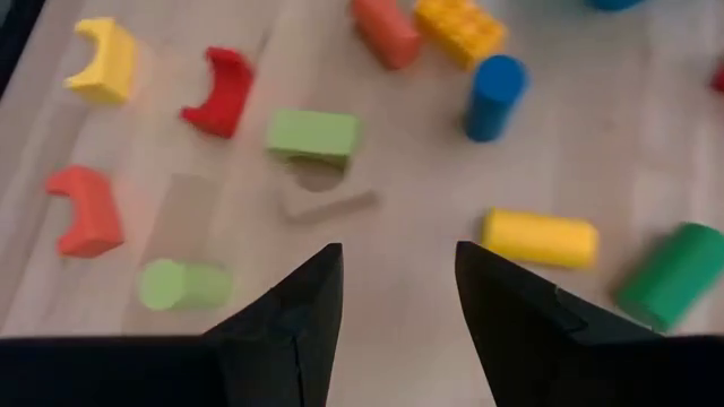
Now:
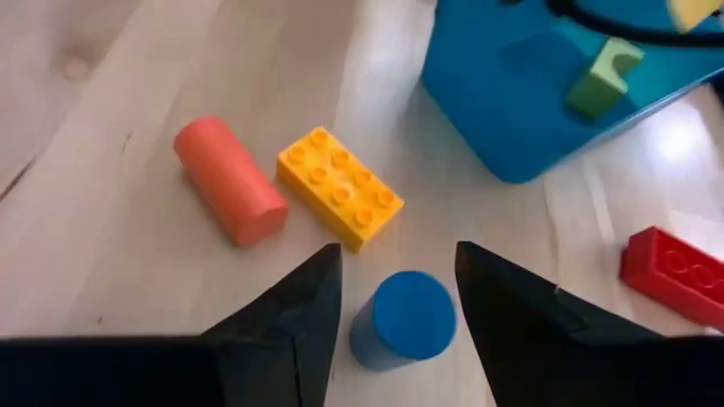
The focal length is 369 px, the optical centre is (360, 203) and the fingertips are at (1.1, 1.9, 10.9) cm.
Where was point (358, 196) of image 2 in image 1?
[470, 26]
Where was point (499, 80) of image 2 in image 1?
out of view
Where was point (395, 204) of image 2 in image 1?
[498, 29]
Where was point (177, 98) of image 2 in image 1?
out of view
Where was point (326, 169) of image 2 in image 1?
[447, 10]
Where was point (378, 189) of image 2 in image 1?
[486, 20]
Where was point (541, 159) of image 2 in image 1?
out of view
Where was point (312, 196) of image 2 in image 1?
[438, 30]
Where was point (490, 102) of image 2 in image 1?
out of view
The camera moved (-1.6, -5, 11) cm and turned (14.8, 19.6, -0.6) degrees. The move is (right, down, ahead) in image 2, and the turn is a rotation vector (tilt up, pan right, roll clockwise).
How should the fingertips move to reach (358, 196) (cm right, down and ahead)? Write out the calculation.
Same point in image 1: (470, 26)
Lens distortion: small
With the camera's turn undone = (470, 26) rotated by (-14.8, -19.6, 0.6) degrees = (338, 138)
Shift in y = 138 - 196 = -58 px
Pixels from centre = 138 - 203 = -65 px
Depth = (focal length * move down - pixels from centre * move ahead) / shift = (369 * (-5) - (-65) * 11) / (-58) = (-1845 - (-715)) / (-58) = -1130 / (-58) = 19.5 cm
Right of the camera = (x - centre x) * depth / focal length = (358 - 360) * 19.5 / 369 = -0.1 cm
Down from the camera = (y - centre y) * depth / focal length = (196 - 203) * 19.5 / 369 = -0.4 cm
Offset = (right, down, depth) - fingertips = (-0.1, -0.4, 19.5) - (1.1, 1.9, 10.9) = (-1.2, -2.3, 8.6) cm
Would the fingertips close on that exact spot? no
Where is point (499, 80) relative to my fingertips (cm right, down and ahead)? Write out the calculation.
Same point in image 1: out of view, so can't triangulate
Depth by eye ~ 20.2 cm
Right of the camera = (x - centre x) * depth / focal length = (499 - 360) * 20.2 / 369 = 7.6 cm
Down from the camera = (y - centre y) * depth / focal length = (80 - 203) * 20.2 / 369 = -6.7 cm
Offset = (right, down, depth) - fingertips = (7.6, -6.7, 20.2) - (1.1, 1.9, 10.9) = (6.5, -8.6, 9.3) cm
Would the fingertips close on that exact spot? no
